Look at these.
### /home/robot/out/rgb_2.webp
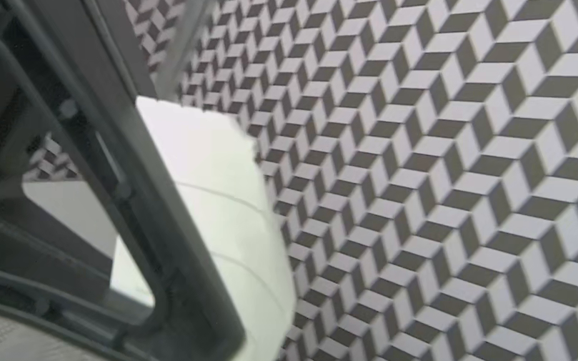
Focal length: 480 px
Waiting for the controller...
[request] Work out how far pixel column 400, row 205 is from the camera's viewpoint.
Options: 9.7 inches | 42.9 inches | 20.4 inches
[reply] 20.4 inches
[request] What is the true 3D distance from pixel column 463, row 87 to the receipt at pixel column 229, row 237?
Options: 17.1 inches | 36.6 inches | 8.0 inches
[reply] 17.1 inches
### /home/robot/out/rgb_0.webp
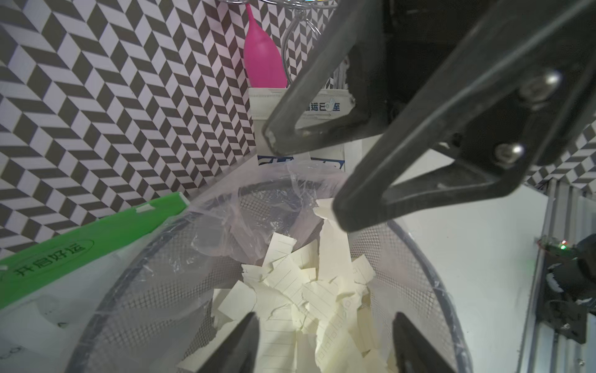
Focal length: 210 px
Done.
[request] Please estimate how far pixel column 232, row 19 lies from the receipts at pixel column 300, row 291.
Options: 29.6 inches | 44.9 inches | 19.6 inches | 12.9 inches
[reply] 19.6 inches
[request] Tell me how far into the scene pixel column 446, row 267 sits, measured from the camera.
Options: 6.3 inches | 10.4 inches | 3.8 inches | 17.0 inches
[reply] 17.0 inches
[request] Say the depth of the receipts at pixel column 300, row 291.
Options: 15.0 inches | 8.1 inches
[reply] 8.1 inches
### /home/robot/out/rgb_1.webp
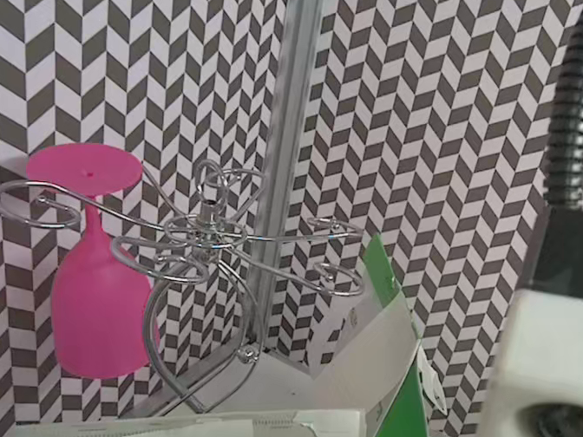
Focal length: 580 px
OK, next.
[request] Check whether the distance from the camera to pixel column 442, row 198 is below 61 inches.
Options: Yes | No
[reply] Yes
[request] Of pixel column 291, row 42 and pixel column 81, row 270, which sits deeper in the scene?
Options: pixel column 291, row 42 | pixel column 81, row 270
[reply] pixel column 291, row 42
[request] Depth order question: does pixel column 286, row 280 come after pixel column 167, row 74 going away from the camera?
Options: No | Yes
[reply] Yes
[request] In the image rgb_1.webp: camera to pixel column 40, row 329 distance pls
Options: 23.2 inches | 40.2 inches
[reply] 23.2 inches
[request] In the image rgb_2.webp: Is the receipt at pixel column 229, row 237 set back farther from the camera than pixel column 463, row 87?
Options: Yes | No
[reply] No
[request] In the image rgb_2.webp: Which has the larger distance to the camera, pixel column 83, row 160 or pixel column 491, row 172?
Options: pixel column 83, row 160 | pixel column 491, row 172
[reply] pixel column 491, row 172
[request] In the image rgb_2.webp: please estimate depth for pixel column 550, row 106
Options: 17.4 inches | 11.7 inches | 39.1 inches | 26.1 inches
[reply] 17.4 inches
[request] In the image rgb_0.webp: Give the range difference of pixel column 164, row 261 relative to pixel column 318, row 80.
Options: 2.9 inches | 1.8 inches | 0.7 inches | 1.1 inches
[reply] 2.9 inches
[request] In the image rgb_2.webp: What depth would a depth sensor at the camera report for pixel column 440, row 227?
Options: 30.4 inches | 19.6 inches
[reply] 19.6 inches
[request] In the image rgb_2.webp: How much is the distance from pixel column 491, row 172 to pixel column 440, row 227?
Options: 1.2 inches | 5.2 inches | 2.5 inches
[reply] 2.5 inches
